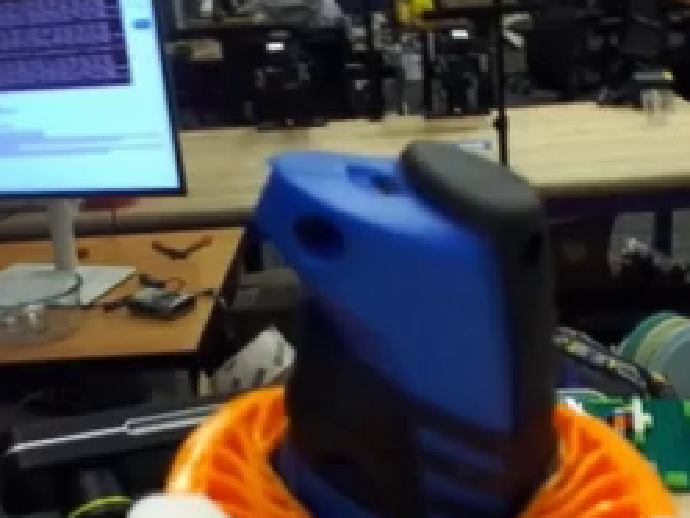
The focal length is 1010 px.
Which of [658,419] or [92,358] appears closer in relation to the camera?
[658,419]

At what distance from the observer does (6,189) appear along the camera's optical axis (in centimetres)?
168.6

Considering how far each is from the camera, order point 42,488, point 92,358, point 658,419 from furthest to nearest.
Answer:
1. point 92,358
2. point 658,419
3. point 42,488

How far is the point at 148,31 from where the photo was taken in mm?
1554

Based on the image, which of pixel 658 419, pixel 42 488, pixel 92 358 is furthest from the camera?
pixel 92 358

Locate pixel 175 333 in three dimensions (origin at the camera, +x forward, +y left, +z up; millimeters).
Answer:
(1508, 248, -112)

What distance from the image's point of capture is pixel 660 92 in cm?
296.6

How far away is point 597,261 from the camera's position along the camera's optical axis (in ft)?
8.402

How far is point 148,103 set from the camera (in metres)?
1.581

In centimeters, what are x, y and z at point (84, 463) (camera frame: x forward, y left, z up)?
(27.8, 7.1, -5.6)

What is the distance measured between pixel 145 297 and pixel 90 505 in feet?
4.497

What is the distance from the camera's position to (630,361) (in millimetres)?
1165

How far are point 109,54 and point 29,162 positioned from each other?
0.230 metres

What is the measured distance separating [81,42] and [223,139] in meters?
1.302

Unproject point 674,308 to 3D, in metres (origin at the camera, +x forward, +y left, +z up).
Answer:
(2.362, -0.782, -0.119)

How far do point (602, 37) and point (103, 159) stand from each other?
4635mm

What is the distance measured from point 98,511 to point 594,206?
206.7 centimetres

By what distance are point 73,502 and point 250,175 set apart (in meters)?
2.207

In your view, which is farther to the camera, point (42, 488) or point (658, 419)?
point (658, 419)

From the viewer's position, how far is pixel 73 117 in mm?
1623

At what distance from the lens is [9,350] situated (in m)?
1.490

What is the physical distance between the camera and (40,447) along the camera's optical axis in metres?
0.276
